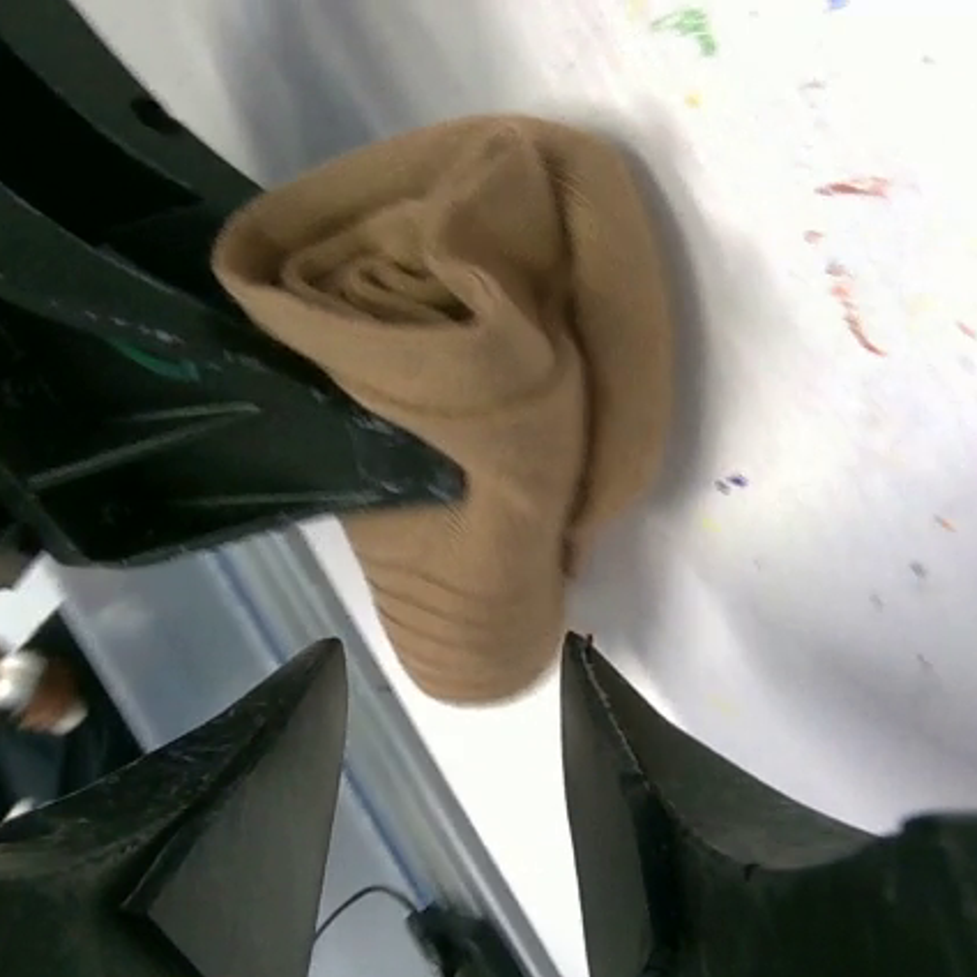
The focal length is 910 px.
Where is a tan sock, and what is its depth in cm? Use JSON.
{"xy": [466, 268], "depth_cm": 12.6}
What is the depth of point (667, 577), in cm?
17.7
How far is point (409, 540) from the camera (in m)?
0.166
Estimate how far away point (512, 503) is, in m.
0.149
